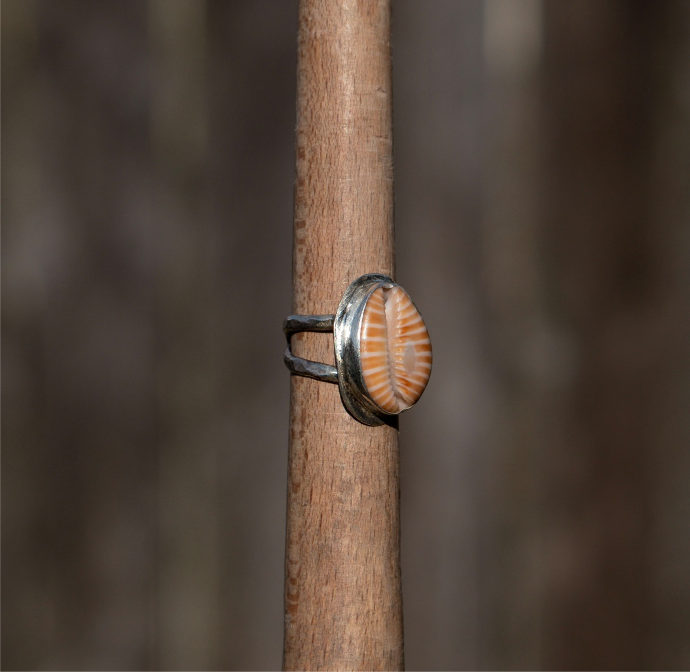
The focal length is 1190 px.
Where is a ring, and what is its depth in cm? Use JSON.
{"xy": [370, 349], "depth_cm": 20.9}
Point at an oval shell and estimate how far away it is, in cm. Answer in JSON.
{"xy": [394, 350], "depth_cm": 21.4}
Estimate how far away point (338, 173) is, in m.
0.216
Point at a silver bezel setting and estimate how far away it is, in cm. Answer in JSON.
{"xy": [344, 350], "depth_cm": 21.0}
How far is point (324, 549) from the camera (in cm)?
21.5
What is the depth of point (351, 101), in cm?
21.6
